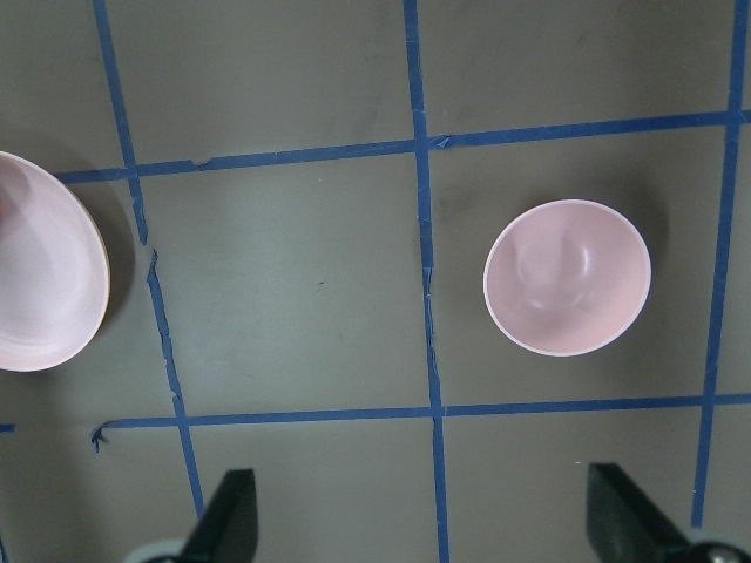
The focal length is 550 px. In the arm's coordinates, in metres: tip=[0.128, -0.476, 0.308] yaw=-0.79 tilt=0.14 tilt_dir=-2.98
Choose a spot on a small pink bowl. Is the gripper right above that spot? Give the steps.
Small pink bowl: pixel (567, 276)
Spot straight below the gripper: (423, 272)
Offset right in the image ~ 0.117 m
Offset up in the image ~ -0.003 m
Image right, in the arm's axes = (cos(yaw), sin(yaw)) = (cos(-0.79), sin(-0.79)) = (0.704, -0.710)
Image up, in the arm's axes = (-sin(yaw), cos(yaw)) = (0.710, 0.704)
Move = offset right * image right + offset up * image up = 0.117 * (0.704, -0.710) + (-0.003) * (0.710, 0.704) = (0.080, -0.085) m
New position = tip + move = (0.128, -0.476) + (0.080, -0.085) = (0.208, -0.561) m
Distance to move = sqrt(0.080**2 + (-0.085)**2) = 0.117 m
Lined up (within 0.02 m)? 0.117 >= 0.02, so no
